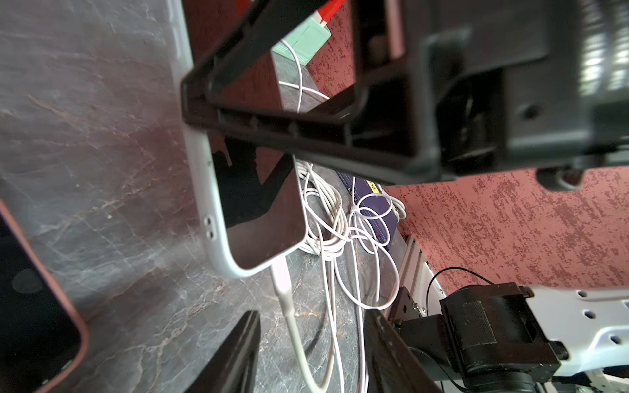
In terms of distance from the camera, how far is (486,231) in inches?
19.03

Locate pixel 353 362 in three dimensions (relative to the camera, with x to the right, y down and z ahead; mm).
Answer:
(44, 167, 233)

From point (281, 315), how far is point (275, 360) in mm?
31

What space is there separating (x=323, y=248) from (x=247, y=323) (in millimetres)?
172

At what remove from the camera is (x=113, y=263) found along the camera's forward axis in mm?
132

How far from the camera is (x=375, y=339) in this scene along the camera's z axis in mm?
78

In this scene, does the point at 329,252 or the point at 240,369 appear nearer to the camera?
the point at 240,369

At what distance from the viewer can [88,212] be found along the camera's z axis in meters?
0.134

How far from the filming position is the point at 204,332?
0.149 m

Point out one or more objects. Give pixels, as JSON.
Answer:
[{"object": "white charging cable", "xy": [284, 295]}]

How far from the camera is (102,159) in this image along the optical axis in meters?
0.151

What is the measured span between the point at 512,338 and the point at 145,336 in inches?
11.63

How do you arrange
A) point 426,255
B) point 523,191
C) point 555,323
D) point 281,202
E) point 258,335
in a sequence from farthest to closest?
point 426,255, point 523,191, point 555,323, point 281,202, point 258,335

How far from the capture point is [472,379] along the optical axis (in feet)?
0.673

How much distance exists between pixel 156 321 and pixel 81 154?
0.369 ft

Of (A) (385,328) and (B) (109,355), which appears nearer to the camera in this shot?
(A) (385,328)

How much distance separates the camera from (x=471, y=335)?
215 millimetres

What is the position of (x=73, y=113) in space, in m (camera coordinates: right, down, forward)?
(-0.164, -0.052, 0.151)
